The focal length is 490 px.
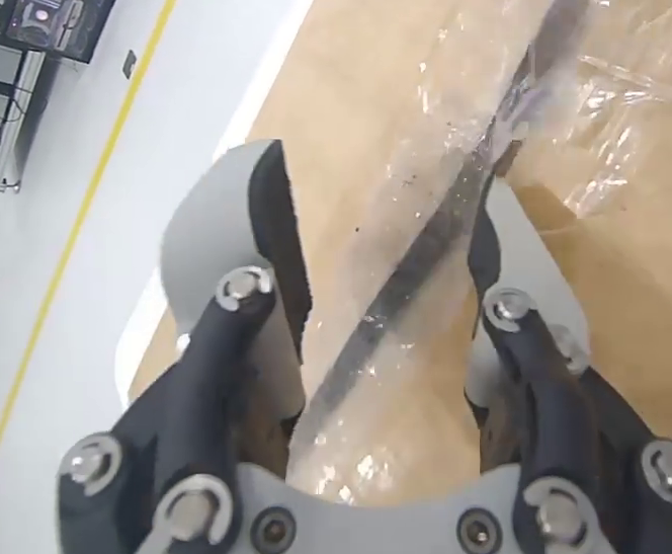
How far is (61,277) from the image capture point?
261.2cm

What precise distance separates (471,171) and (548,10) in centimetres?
5.0

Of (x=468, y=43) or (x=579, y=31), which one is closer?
(x=579, y=31)

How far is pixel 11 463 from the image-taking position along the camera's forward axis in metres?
3.07

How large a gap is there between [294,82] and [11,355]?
3555mm

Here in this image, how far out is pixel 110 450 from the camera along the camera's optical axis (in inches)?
3.07

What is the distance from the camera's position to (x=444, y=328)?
0.486 feet

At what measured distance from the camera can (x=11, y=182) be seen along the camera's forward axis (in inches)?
129.05

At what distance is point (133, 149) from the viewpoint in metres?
2.11

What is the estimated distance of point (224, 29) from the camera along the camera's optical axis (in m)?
1.65

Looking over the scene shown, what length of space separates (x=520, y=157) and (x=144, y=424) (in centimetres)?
10.9

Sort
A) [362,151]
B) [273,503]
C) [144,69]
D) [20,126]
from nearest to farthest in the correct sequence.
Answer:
[273,503]
[362,151]
[144,69]
[20,126]

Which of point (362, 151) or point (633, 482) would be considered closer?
point (633, 482)

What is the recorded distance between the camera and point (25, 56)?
8.942 ft

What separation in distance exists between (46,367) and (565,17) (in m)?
3.07

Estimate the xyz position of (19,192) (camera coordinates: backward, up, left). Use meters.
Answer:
(-3.217, 0.541, 2.054)

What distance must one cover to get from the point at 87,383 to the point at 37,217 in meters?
1.18

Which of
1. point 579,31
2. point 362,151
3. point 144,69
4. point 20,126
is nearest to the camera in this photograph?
point 579,31

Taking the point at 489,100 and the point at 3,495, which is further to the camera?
the point at 3,495

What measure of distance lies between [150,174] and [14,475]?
2.11 metres

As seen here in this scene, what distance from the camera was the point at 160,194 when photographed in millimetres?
1931

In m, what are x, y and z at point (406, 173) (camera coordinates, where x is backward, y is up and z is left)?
(-0.155, 0.033, -0.023)

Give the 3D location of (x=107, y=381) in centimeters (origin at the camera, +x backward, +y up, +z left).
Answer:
(-218.5, -42.7, 94.9)
